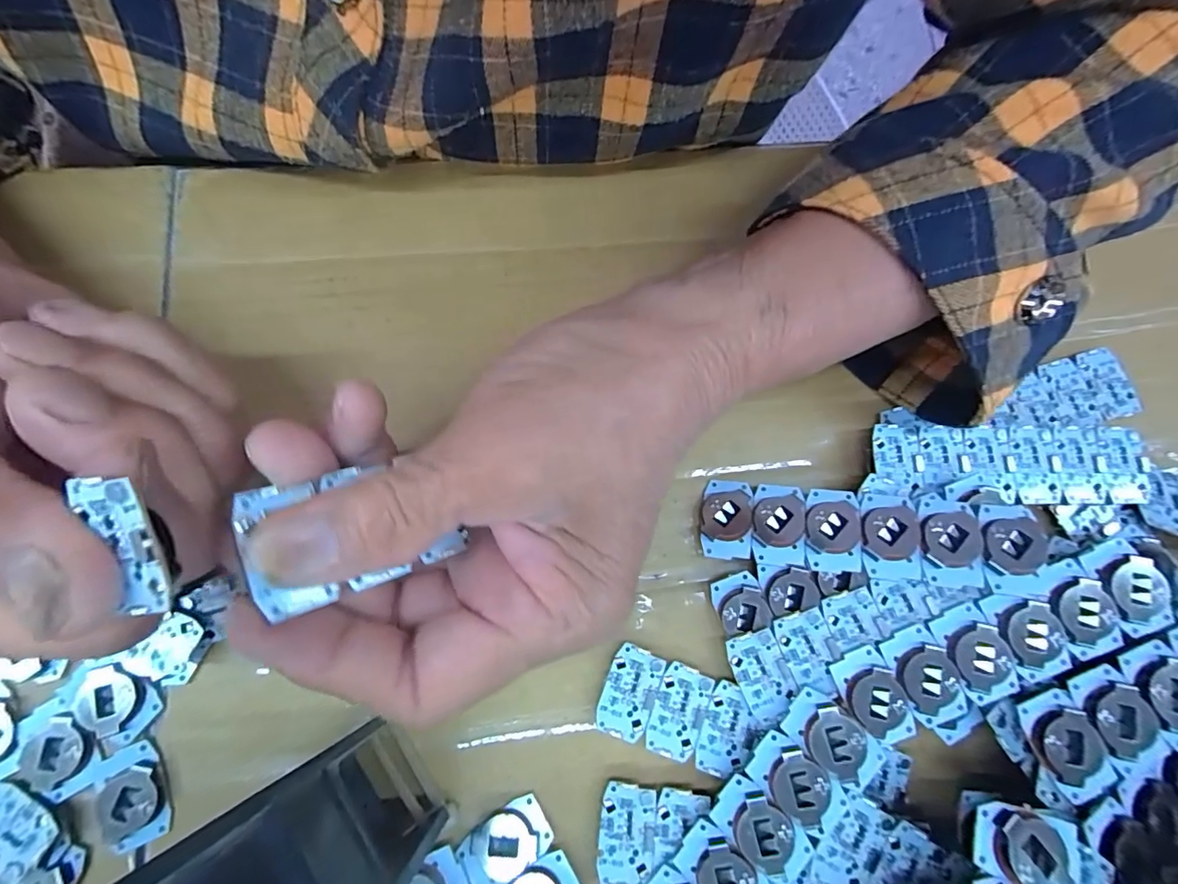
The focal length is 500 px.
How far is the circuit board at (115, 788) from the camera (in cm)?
15.9
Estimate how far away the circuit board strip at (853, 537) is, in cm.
17.6
